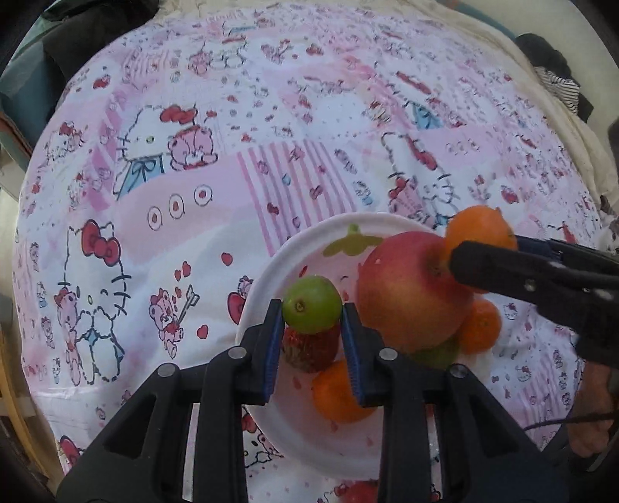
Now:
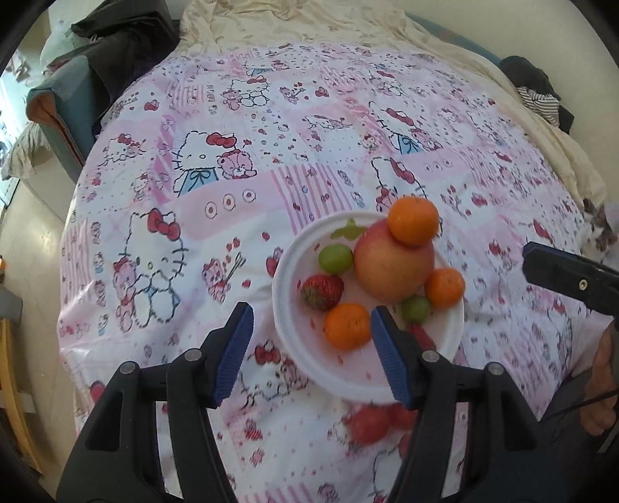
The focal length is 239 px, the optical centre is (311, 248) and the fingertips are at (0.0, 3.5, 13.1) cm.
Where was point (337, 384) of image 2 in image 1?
[327, 458]
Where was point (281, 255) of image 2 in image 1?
[250, 289]
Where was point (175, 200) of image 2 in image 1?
[114, 205]
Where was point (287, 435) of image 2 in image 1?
[271, 500]
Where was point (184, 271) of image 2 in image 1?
[128, 307]
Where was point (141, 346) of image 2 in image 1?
[92, 408]
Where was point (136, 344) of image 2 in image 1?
[87, 405]
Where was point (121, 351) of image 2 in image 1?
[76, 410]
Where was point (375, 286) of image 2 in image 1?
[389, 326]
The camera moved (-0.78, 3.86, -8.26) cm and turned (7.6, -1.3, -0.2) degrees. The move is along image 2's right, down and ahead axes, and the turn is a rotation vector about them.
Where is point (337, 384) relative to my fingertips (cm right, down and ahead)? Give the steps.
In image 1: (327, 458)
Lens distortion: too large to triangulate
Depth ≈ 16.8 cm
Right of the camera ≈ 2.1 cm
Down from the camera ≈ 10.9 cm
From the fingertips = (right, down, depth) - fingertips = (2.1, 10.9, 16.8) - (0.0, 3.5, 13.1) = (2.1, 7.4, 3.7) cm
Would closing now pinch that exact spot? no
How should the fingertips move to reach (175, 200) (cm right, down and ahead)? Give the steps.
In image 1: (114, 205)
Lens distortion: too large to triangulate
Depth ≈ 23.9 cm
Right of the camera ≈ -15.5 cm
Down from the camera ≈ -5.5 cm
From the fingertips = (right, down, depth) - fingertips = (-15.5, -5.5, 23.9) - (0.0, 3.5, 13.1) = (-15.5, -9.0, 10.8) cm
Would closing now pinch that exact spot? no
